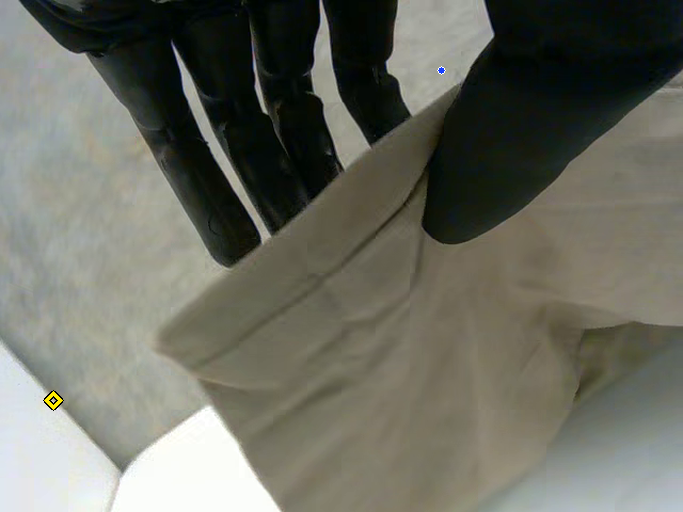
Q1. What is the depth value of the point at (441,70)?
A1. Close to 77.2 cm.

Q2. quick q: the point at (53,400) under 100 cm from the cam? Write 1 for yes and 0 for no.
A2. 1

